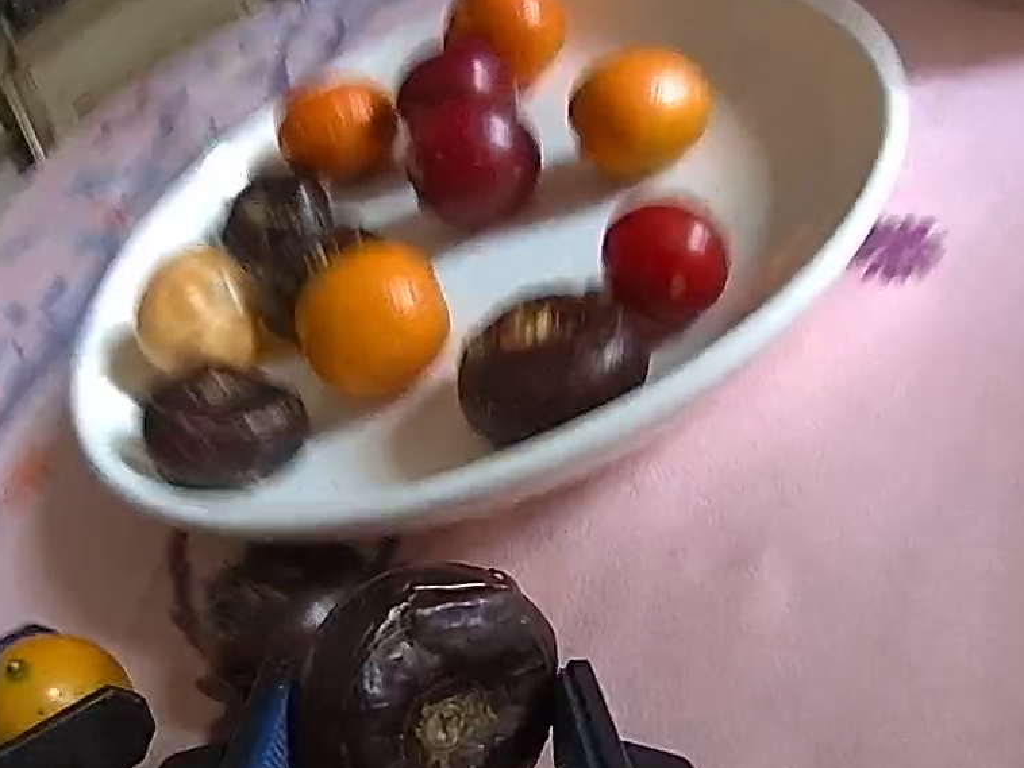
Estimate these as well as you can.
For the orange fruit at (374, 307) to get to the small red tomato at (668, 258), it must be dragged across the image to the right.
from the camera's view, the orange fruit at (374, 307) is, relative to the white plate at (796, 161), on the left.
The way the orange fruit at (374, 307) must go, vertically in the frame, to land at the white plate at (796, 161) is up.
